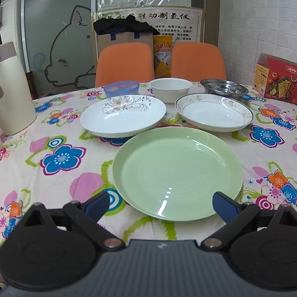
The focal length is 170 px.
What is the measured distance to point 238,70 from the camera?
994mm

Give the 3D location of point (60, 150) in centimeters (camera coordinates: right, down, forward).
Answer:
(-16.9, 0.4, 29.5)

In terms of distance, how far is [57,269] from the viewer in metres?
0.04

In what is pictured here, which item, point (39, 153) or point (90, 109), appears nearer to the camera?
point (39, 153)

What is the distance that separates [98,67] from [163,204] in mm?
996

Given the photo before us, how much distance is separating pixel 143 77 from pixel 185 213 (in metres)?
0.90

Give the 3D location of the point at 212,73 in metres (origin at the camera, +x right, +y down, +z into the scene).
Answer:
(0.399, -0.486, 0.957)

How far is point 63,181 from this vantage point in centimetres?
23.4

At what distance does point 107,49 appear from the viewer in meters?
0.91

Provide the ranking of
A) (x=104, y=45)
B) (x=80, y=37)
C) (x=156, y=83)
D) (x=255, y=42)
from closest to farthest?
(x=156, y=83) → (x=255, y=42) → (x=104, y=45) → (x=80, y=37)

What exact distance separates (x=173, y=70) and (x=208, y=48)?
0.30 meters

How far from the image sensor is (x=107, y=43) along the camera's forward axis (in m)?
1.09

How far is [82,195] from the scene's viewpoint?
21.3 centimetres

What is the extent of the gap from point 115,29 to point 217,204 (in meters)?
1.33

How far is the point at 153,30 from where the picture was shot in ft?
3.46

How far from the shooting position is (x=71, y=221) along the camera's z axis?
7.7 cm

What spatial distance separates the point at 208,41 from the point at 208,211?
1.55 metres

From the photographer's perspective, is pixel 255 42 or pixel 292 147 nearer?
pixel 292 147

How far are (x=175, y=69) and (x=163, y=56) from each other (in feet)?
1.24

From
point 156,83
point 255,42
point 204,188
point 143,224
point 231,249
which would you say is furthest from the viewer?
point 255,42

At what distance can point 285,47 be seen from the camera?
0.50 metres

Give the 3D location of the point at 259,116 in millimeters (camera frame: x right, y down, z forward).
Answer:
(288, -85, 372)
